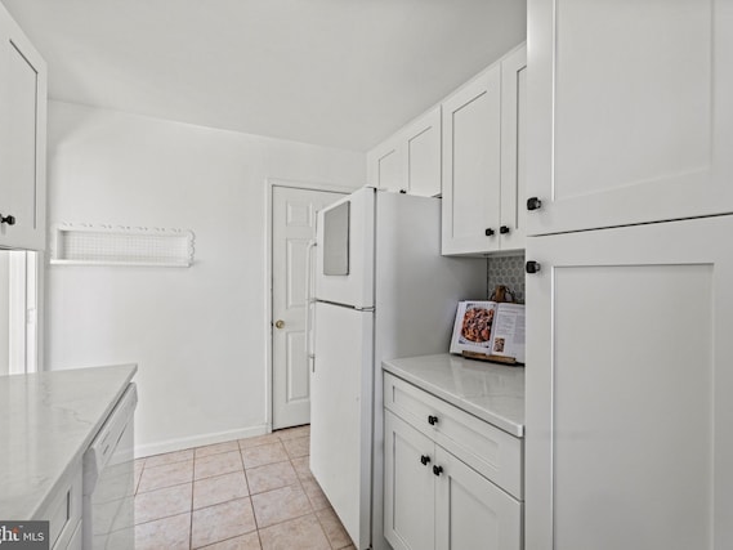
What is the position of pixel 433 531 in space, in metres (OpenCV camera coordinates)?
(0.24, 0.93, 1.37)

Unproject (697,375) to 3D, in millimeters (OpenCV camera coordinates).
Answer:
(587, 178, 659)

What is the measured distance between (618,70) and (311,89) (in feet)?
5.76

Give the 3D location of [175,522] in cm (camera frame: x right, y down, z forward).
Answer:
(-97, 126, 194)

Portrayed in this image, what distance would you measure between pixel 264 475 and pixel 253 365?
2.64 feet

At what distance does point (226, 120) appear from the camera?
8.57ft

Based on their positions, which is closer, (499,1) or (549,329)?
(549,329)

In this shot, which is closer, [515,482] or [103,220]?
[515,482]

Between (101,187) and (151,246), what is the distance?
1.53 feet

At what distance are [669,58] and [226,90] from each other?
2.15 meters

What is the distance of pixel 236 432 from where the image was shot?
2840 mm

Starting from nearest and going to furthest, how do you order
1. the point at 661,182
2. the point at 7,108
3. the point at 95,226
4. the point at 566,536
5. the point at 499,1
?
1. the point at 661,182
2. the point at 566,536
3. the point at 7,108
4. the point at 499,1
5. the point at 95,226

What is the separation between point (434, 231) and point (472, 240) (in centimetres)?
23

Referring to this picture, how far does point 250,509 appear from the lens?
6.66 feet

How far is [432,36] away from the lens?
1677 mm

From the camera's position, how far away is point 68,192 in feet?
7.87

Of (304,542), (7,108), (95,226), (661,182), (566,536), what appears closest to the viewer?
(661,182)

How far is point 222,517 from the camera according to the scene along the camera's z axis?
197 centimetres

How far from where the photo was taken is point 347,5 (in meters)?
1.50

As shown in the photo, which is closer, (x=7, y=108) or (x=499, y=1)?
(x=7, y=108)

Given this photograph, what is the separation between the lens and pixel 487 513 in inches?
45.0

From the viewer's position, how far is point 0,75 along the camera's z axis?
3.68 ft

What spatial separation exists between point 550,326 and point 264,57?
5.89 feet
